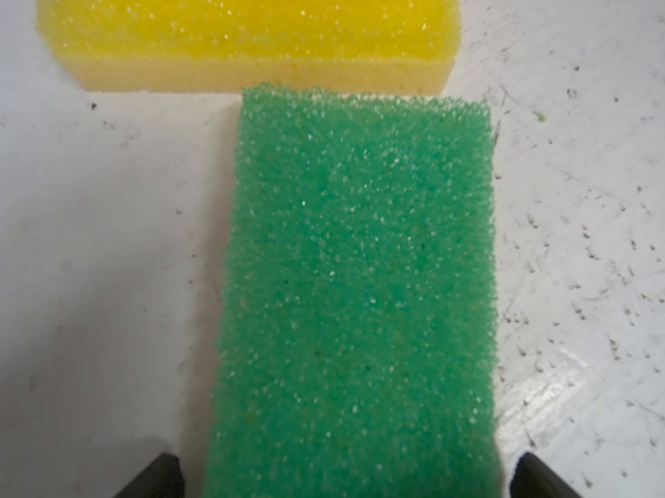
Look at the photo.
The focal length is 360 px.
If the green sponge near column 355, row 313 were pushed sideways until it fit snugly against the yellow sponge near column 245, row 14, which way would it travel in the photo, right or left?
1) right 2) left
2
Sliding the green sponge near column 355, row 313 toward the yellow sponge near column 245, row 14? Push it right or left, as the camera sees it?
1) right 2) left
2
